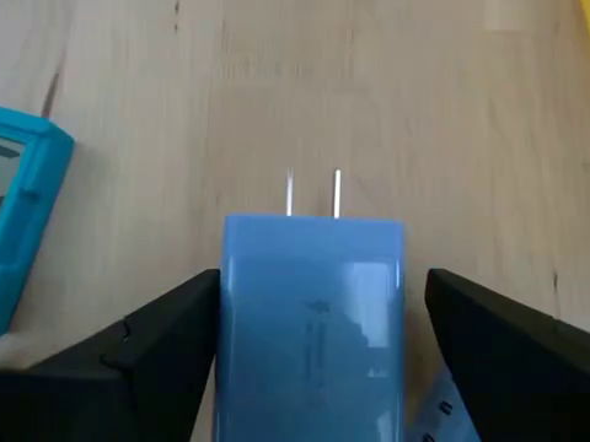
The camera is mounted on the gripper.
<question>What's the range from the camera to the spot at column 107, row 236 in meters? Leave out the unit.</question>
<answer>0.116</answer>
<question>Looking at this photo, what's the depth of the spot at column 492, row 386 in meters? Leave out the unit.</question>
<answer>0.078</answer>
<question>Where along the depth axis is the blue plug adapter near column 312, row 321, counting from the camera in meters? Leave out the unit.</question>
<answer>0.092</answer>
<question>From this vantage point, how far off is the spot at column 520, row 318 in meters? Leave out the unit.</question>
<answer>0.074</answer>
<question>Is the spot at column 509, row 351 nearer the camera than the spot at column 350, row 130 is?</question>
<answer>yes</answer>
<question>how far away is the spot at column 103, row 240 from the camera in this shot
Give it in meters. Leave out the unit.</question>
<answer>0.116</answer>
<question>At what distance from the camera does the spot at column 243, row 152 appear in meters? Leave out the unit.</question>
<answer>0.122</answer>
